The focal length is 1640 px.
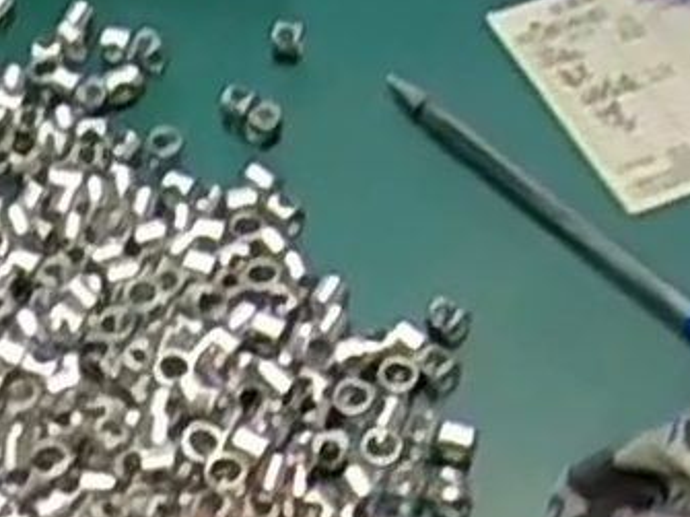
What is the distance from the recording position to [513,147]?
482 millimetres

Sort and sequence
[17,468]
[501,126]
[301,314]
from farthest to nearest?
[501,126]
[301,314]
[17,468]

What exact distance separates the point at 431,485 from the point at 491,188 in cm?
10.9

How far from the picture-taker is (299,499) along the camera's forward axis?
0.395 meters

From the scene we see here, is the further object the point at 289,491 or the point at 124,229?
the point at 124,229

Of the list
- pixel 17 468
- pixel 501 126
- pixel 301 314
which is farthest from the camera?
pixel 501 126

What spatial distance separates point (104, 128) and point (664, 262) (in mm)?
167

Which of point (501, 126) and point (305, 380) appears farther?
point (501, 126)

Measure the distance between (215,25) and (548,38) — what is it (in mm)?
108

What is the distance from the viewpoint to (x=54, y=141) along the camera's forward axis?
474 millimetres

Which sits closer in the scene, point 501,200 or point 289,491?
point 289,491

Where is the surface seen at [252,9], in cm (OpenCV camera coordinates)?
(-3.1, -8.2, 53.5)

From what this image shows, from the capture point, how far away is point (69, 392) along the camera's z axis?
0.412m

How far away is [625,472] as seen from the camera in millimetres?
331

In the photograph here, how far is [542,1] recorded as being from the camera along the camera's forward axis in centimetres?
52.8

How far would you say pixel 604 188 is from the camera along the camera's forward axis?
47.7 centimetres

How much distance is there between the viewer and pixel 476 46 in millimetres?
520

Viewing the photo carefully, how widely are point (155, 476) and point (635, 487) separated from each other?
0.398 feet

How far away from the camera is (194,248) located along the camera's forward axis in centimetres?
45.2

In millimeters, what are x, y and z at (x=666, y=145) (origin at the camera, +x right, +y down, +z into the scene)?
(95, -34, 486)

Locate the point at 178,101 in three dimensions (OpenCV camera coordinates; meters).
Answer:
(-0.052, -0.049, 0.508)

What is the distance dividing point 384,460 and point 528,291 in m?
0.091

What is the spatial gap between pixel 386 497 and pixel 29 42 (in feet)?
0.648
